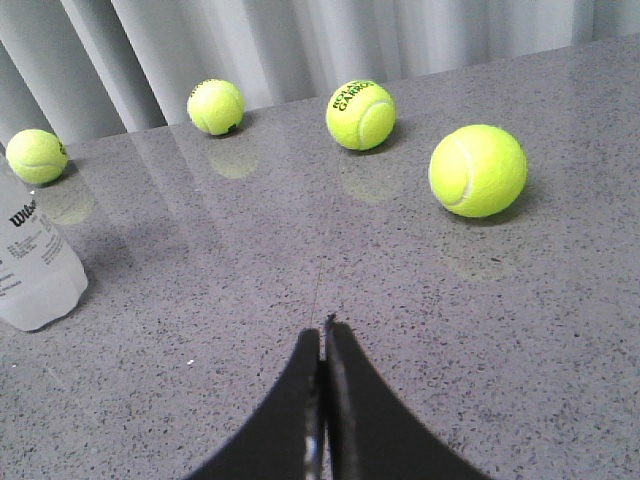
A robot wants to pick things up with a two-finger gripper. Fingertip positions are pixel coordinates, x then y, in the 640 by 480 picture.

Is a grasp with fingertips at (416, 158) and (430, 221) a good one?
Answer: No

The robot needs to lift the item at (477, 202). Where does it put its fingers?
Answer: [[420, 164], [537, 190]]

